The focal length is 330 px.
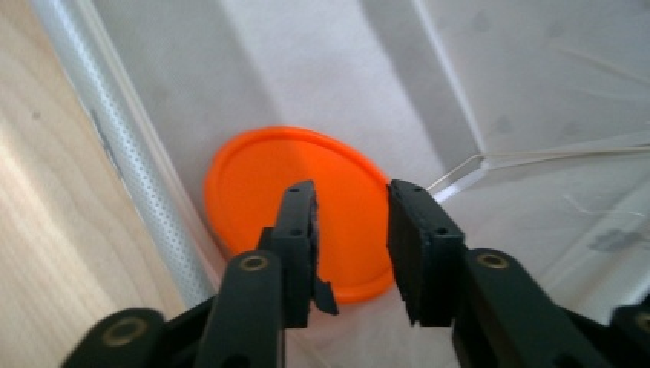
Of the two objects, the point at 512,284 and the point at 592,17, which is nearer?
the point at 512,284

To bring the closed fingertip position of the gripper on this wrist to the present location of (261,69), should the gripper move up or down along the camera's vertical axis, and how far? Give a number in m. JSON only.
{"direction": "up", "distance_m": 0.101}

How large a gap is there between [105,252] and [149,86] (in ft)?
0.410

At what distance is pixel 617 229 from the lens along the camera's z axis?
15.5 cm

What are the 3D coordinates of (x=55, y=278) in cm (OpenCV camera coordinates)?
(-18.3, 6.5, 22.6)

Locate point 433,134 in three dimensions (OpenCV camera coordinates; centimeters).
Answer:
(10.4, -4.8, 31.9)

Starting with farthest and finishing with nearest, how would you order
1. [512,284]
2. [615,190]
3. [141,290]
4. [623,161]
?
1. [141,290]
2. [623,161]
3. [615,190]
4. [512,284]

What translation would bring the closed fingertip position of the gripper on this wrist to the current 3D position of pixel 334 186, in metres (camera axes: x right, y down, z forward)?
(-0.001, -0.005, 0.148)

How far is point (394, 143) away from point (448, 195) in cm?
7.2

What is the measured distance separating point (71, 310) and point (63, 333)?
0.015 meters

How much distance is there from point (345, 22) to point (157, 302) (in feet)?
0.914

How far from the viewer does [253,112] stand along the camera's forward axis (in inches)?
10.67

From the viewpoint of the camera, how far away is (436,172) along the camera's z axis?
0.318 m

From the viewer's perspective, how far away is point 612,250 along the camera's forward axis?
0.144 m

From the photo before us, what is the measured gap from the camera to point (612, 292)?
12.4 centimetres

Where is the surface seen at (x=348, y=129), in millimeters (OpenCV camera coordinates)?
(21, -48, 295)

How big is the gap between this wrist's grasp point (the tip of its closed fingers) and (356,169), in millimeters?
158

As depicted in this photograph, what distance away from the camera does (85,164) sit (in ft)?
0.770

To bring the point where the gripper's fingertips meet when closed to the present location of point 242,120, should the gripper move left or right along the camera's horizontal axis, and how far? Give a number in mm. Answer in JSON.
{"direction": "left", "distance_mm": 74}

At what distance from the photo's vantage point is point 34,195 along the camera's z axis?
0.739ft

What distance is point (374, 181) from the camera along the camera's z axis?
272mm

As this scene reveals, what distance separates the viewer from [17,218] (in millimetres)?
222

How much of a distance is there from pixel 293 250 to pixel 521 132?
0.286 m

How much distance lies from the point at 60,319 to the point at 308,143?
211 millimetres

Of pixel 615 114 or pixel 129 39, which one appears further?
pixel 129 39

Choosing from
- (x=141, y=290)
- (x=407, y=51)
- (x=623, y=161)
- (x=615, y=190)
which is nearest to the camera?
(x=615, y=190)
